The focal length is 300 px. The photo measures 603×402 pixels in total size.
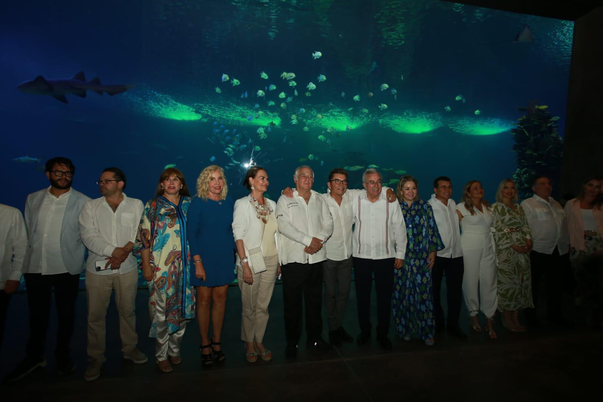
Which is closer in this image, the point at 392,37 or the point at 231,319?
the point at 231,319

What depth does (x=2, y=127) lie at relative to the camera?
46.3 feet

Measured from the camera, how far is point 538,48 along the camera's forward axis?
13.0 metres

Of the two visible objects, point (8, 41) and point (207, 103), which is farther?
point (207, 103)

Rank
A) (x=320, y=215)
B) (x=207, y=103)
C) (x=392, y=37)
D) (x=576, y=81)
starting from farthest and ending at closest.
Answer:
(x=207, y=103) → (x=392, y=37) → (x=576, y=81) → (x=320, y=215)

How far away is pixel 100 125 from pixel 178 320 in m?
11.3

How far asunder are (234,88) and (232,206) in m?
11.5

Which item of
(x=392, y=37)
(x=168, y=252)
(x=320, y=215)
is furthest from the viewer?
(x=392, y=37)

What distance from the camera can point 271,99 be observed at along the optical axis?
13.3 metres

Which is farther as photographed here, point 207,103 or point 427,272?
point 207,103

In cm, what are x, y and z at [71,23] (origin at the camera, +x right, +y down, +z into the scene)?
(-687, -528, 903)

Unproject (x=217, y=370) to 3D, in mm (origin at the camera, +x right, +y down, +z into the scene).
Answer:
(-695, 1401, 2508)

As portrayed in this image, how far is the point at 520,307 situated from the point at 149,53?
12.2 m

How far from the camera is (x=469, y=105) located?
733 inches

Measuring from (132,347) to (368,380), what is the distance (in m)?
2.02

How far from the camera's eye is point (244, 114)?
512 inches

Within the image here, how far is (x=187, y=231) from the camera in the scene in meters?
2.45

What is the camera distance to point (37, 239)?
8.07ft

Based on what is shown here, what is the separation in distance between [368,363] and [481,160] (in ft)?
101

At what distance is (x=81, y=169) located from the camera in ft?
55.4

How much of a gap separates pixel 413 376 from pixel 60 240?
3.07 m

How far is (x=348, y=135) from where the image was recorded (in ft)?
43.3

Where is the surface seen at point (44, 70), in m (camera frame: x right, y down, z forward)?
(-7.57, -3.84, 8.91)
